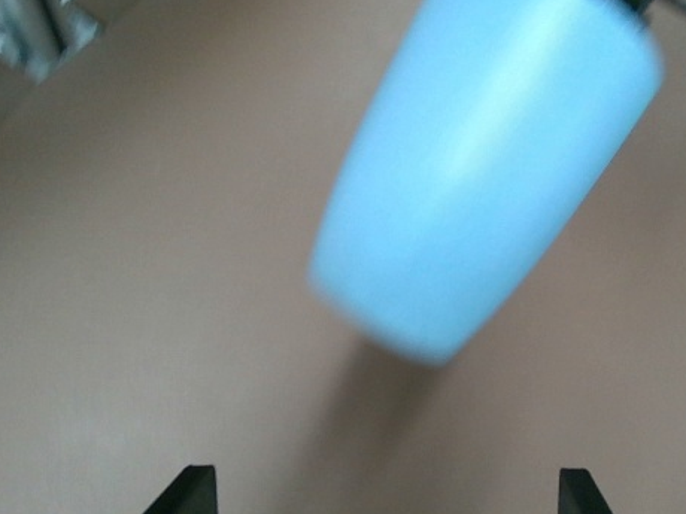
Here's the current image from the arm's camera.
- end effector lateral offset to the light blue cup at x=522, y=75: right 4.3 cm
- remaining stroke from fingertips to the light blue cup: 4.1 cm
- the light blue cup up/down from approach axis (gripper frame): up 12.1 cm
